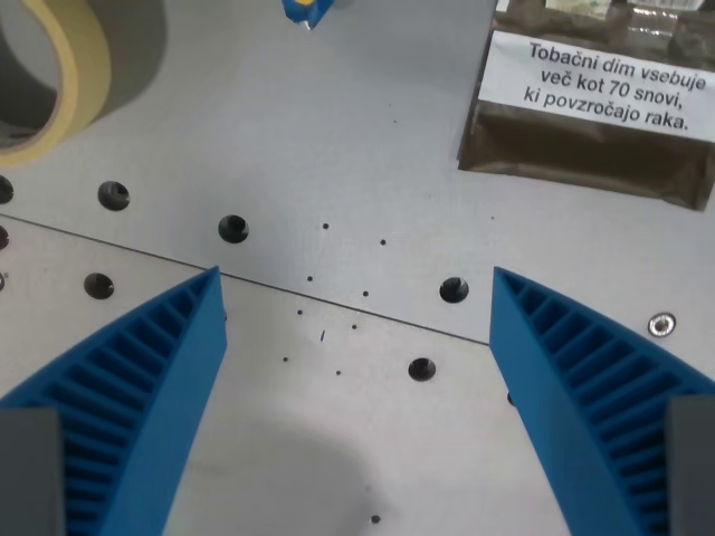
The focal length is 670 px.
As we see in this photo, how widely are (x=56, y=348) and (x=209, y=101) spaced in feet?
0.634

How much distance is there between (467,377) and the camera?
448 millimetres

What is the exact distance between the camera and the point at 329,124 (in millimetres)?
377

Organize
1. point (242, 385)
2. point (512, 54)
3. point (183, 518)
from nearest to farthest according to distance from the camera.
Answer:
point (512, 54) < point (242, 385) < point (183, 518)

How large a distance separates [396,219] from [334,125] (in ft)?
0.217

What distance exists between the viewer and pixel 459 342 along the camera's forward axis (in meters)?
0.436

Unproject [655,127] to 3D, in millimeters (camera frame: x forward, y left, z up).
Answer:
(373, -161, 81)

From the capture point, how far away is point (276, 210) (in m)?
0.398

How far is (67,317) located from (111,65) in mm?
161

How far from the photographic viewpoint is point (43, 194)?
0.394 metres

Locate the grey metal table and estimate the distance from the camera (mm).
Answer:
[335, 135], 379 mm

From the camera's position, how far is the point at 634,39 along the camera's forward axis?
355mm

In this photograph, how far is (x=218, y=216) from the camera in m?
0.399

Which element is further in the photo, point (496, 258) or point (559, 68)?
point (496, 258)

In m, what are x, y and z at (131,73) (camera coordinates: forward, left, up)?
(0.365, 0.123, 0.108)

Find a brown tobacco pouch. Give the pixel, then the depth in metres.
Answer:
[591, 112], 0.370 metres

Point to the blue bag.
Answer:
[304,11]

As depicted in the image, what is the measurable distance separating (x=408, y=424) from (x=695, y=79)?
0.273 meters

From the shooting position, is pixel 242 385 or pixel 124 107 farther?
pixel 242 385

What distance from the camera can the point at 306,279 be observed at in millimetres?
418
